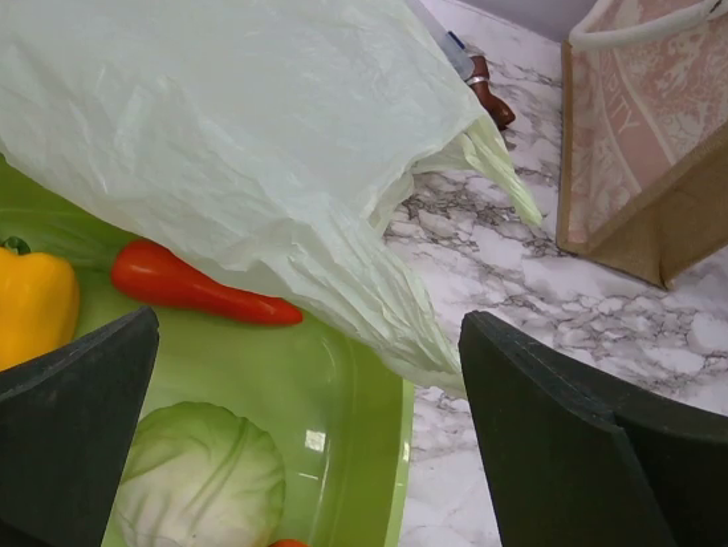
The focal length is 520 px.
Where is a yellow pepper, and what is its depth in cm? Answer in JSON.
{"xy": [8, 306], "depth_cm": 29.5}
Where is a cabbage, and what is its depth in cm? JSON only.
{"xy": [200, 497], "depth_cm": 26.2}
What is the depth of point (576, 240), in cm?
53.6
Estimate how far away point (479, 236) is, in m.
0.512
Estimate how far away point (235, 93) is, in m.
0.277
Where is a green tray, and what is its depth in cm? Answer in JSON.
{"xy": [336, 412], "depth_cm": 39.3}
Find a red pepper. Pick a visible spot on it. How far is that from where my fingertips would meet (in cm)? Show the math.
Where the fingertips would meet: pixel (309, 324), depth: about 14.9 cm
Red pepper: pixel (147, 272), depth: about 36.0 cm
Forward = object depth - fingertip depth = 36.0 - 14.9 = 21.1 cm
Right of the fingertips: about -12.2 cm
Down from the fingertips: about -0.9 cm
Straight-line distance = sqrt(forward^2 + right^2 + down^2) = sqrt(21.1^2 + (-12.2)^2 + (-0.9)^2) = 24.4 cm
